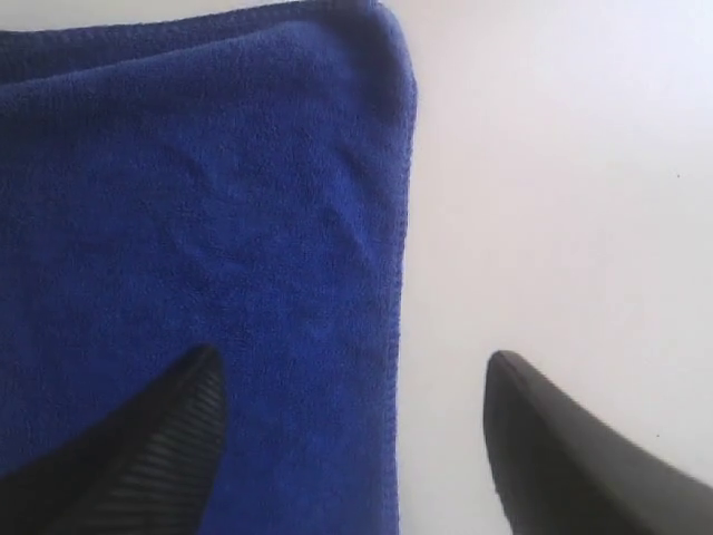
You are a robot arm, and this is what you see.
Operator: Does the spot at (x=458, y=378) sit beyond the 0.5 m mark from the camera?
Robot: Nope.
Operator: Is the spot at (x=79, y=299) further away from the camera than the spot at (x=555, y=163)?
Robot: Nope.
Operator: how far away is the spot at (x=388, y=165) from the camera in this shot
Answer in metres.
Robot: 0.237 m.
